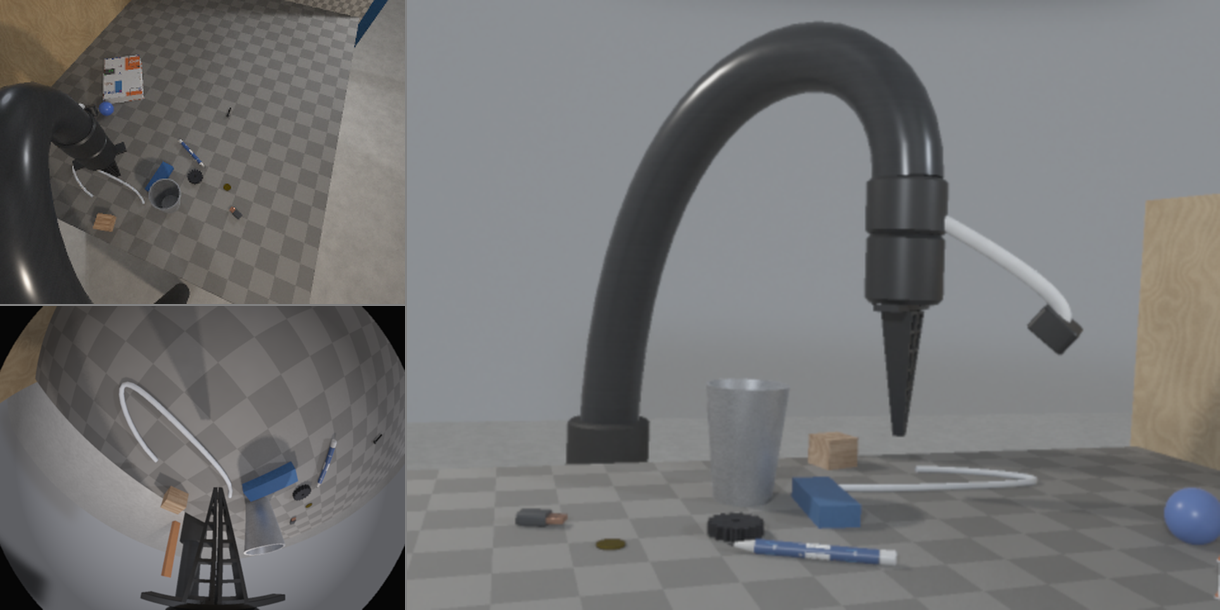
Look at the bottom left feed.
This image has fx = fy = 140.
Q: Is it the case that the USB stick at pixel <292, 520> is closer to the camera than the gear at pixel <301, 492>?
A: no
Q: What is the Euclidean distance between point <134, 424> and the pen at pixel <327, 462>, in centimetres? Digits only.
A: 30.5
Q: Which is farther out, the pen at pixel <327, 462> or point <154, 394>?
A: pen at pixel <327, 462>
